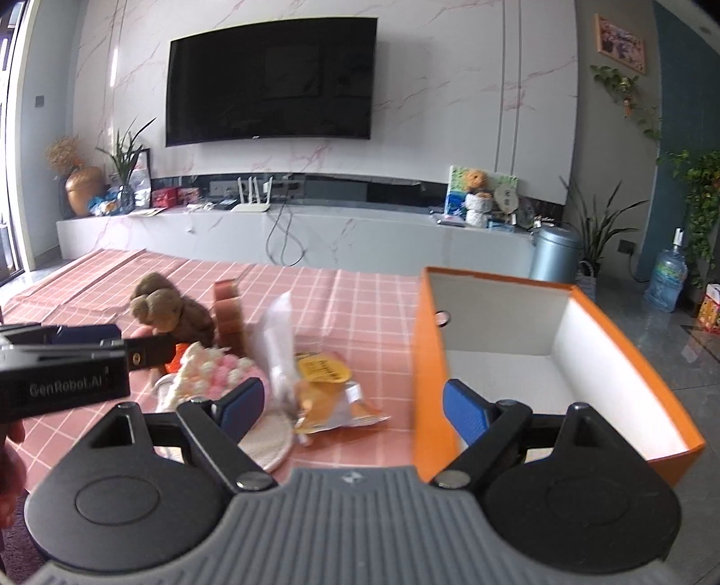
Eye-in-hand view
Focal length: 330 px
Give me the range from the camera to the yellow snack packet near 329,391. Round it.

0.3 m

camera to the orange box near 539,360 distance pls
Round it.

0.4 m

The grey bin near 553,252 or the low marble console near 315,234: which one is nearer the camera?

The grey bin

Is the spot at pixel 522,103 further back in the scene than the pink-and-white fluffy plush near 211,367? Yes or no?

Yes

Is the brown teddy bear near 166,311 in excess of 0.2 m from the lens? Yes or no?

Yes

What distance is the spot at pixel 409,287 from the camera at? Round it.

0.6 m

Give the depth of the spot at pixel 101,218 relative to the camera. Round it.

1.6 m

How far does the camera sit from the spot at pixel 315,205? Round it.

1.7 m

